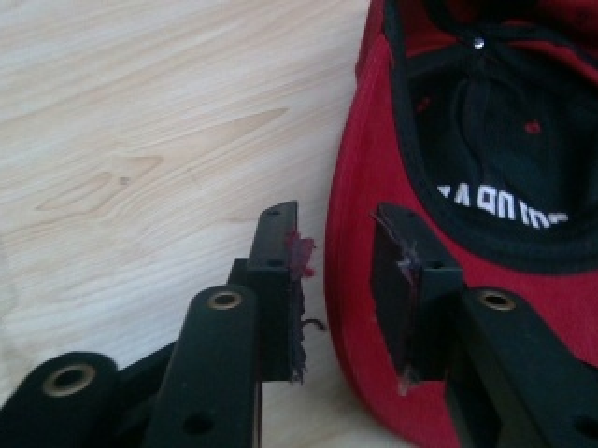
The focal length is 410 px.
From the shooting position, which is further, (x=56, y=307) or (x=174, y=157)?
(x=174, y=157)

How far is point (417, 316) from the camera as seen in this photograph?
77 millimetres

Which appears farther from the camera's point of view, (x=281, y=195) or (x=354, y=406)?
(x=281, y=195)

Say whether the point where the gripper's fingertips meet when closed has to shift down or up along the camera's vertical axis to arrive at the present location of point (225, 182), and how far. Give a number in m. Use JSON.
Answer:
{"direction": "up", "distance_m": 0.023}

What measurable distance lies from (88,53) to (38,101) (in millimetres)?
45

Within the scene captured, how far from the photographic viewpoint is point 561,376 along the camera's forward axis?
2.14 inches

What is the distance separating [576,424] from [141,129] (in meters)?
0.217

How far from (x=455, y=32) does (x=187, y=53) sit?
163 millimetres

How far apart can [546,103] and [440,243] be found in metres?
0.190

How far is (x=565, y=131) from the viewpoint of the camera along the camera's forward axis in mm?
214

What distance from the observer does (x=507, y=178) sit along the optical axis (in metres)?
0.199

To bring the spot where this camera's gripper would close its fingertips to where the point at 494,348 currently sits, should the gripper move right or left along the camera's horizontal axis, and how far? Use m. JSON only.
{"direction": "right", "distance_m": 0.019}

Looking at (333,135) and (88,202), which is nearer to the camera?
(88,202)

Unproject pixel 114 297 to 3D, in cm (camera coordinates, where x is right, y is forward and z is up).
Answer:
(-7.7, 16.9, -3.1)

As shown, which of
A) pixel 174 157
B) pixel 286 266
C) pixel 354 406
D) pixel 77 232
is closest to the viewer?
pixel 286 266

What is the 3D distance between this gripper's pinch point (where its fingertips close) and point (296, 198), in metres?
0.086

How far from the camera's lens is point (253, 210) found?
0.192 meters

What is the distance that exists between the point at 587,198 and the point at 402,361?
0.539 feet

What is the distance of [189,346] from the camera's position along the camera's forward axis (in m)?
0.061

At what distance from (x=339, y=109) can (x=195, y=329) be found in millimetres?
185

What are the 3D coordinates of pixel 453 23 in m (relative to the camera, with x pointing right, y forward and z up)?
(0.094, 0.247, 0.123)

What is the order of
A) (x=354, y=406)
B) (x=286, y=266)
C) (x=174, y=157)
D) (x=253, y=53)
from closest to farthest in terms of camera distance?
(x=286, y=266) → (x=354, y=406) → (x=174, y=157) → (x=253, y=53)

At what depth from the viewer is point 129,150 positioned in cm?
20.8

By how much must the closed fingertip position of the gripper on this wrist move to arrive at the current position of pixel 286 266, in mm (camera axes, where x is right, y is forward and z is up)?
(-12, -32, -6)

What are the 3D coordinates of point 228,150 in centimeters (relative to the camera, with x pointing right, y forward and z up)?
(-3.6, 21.0, 3.8)

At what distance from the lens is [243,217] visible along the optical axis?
0.190 metres

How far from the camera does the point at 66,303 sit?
0.167 m
